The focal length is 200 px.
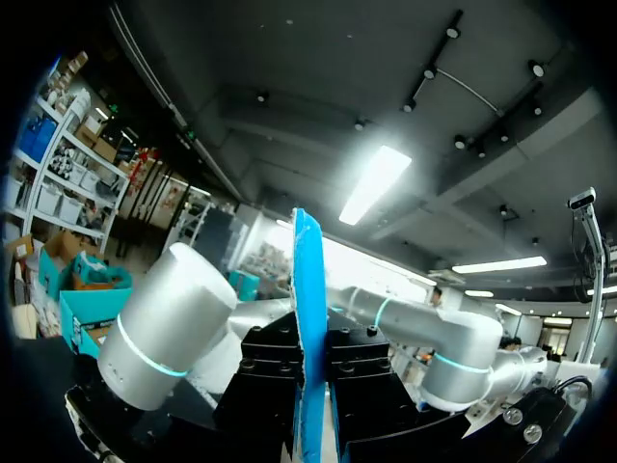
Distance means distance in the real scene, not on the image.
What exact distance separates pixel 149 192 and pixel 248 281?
10.216 ft

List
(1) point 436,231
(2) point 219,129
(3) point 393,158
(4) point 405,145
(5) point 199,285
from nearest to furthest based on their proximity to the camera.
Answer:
(5) point 199,285
(3) point 393,158
(4) point 405,145
(2) point 219,129
(1) point 436,231

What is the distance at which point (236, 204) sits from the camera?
4815mm

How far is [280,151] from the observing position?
3030 mm

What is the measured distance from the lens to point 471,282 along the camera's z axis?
406.2 cm

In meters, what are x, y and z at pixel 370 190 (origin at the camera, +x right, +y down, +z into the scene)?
(0.682, -0.567, 2.376)

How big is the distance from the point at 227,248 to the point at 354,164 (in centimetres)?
193.6

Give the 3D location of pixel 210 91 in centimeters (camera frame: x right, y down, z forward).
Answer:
(-141.5, -198.4, 197.1)

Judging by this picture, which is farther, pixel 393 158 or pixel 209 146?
pixel 209 146

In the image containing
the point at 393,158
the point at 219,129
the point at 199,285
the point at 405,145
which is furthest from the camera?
the point at 219,129

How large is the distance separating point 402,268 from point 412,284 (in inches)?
20.42

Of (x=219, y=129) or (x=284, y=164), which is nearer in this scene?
(x=219, y=129)

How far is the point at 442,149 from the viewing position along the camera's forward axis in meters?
1.731

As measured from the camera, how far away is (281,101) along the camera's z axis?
82.47 inches

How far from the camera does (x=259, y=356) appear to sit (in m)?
0.076

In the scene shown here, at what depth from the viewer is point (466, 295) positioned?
178.04 inches

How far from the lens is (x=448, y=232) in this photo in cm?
293.8

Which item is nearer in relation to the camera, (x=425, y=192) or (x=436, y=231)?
(x=425, y=192)

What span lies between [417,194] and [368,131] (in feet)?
3.831

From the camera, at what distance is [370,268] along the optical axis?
4.565 meters

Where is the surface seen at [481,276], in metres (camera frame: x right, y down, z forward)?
(4.031, 0.948, 3.636)

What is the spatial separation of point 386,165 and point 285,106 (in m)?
1.446

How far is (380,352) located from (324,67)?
216.5 centimetres
